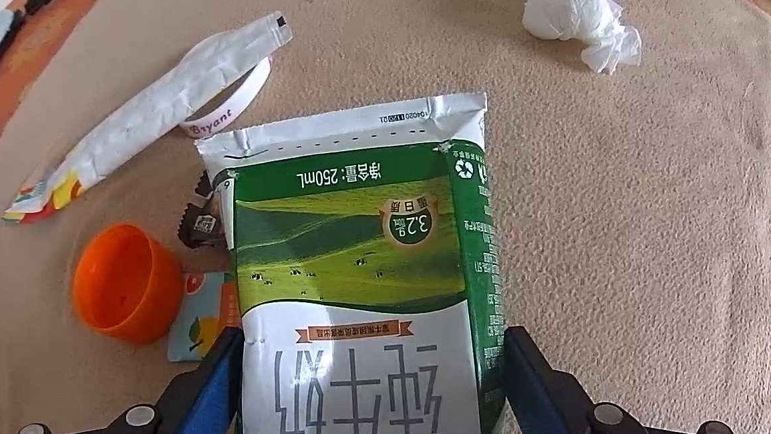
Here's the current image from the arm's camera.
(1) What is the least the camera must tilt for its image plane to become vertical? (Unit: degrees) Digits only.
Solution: 64
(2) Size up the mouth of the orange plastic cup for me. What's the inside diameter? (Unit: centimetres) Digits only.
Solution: 4
